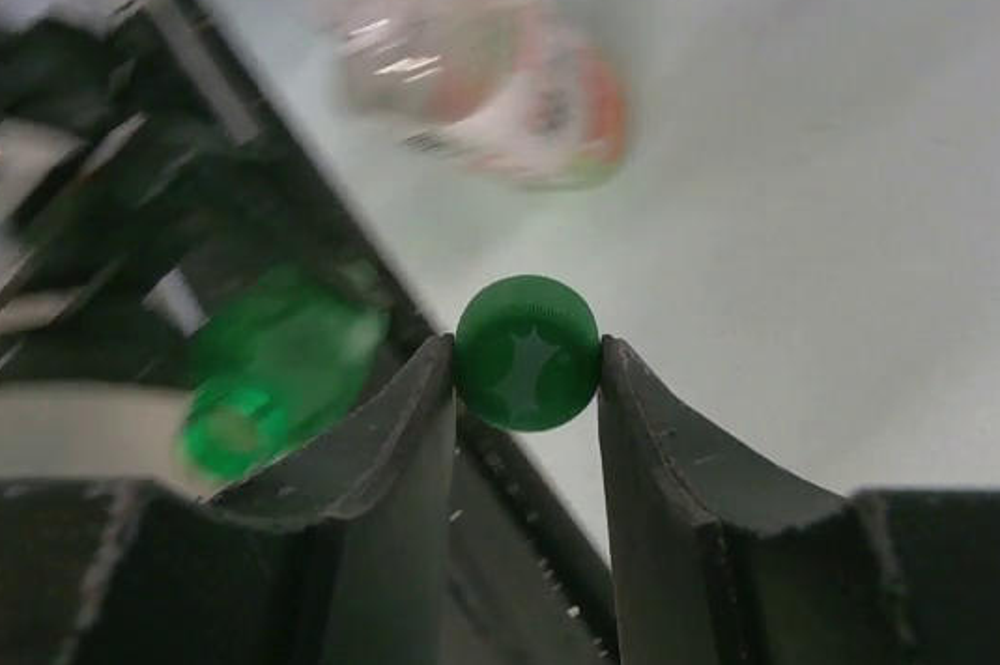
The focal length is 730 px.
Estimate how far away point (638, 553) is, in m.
0.072
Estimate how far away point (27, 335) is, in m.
0.234
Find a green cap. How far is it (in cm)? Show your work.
Location: (528, 350)
Endpoints: (528, 275), (528, 432)
Size in the image = 432 - 275 = 157 px
True size ≈ 3.1 cm
Depth = focal length * true size / size in the image = 730 * 3.1 / 157 = 14.4 cm
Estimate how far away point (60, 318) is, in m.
0.253
